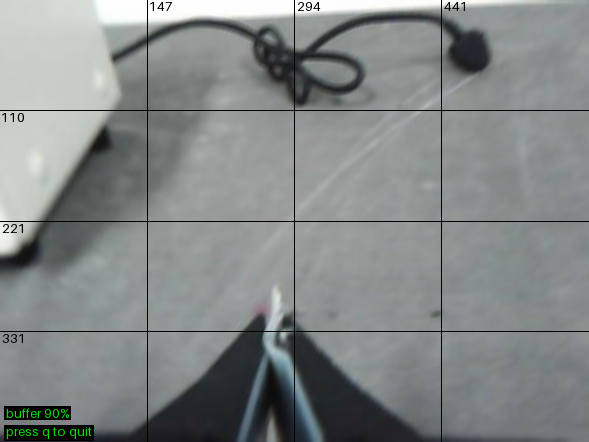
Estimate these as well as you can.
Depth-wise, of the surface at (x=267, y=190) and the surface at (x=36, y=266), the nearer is the surface at (x=36, y=266).
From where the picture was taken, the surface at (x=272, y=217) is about 36.5 centimetres away.
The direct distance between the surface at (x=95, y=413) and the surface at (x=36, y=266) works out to 12.5 centimetres.
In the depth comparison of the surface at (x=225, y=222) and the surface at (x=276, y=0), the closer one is the surface at (x=225, y=222).
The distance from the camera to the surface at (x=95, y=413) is 25.2 centimetres.
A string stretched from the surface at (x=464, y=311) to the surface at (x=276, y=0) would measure 54.9 centimetres.
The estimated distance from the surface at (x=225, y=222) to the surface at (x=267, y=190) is 4.5 centimetres.
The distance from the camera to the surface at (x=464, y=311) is 28.8 centimetres.
